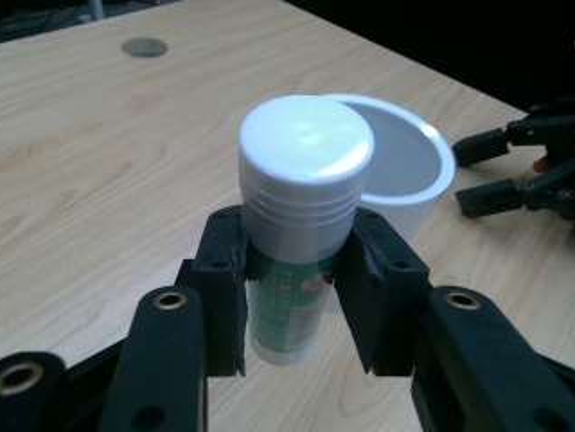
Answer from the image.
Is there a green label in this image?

Yes.

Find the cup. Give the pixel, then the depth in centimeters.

(401, 177), 23 cm

